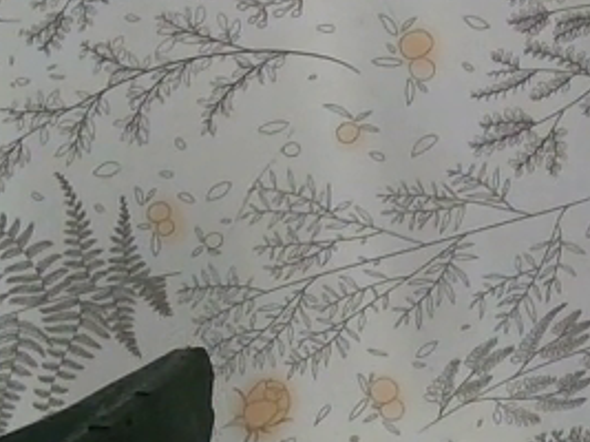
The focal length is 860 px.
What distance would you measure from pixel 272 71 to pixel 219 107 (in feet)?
0.080

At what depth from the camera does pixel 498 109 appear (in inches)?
12.51

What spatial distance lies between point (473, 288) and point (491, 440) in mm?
56

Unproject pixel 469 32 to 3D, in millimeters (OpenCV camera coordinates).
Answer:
(66, -72, 324)

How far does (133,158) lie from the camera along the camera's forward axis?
34.9cm

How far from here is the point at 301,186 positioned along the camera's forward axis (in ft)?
1.089

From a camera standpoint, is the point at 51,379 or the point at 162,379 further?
the point at 51,379

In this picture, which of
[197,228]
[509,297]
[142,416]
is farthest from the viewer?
[197,228]

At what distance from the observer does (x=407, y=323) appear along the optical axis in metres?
0.316

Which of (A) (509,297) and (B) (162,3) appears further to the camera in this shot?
(B) (162,3)

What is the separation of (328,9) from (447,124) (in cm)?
6.5

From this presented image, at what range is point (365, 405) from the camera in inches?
12.42

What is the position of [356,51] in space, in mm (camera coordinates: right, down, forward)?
(24, -64, 334)

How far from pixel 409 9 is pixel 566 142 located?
79 mm

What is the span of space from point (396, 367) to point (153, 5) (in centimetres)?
17.0

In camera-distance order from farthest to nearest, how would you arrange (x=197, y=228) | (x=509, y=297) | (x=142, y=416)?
(x=197, y=228), (x=509, y=297), (x=142, y=416)

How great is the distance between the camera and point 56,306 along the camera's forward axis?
1.145 ft

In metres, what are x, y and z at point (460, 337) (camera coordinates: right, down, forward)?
(0.061, 0.043, 0.310)

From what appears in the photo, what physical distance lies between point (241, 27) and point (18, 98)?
0.093 metres

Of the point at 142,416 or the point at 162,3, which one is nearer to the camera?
the point at 142,416

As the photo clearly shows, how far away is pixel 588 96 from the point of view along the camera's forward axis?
12.22 inches

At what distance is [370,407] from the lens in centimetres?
31.5

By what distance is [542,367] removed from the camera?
0.990ft
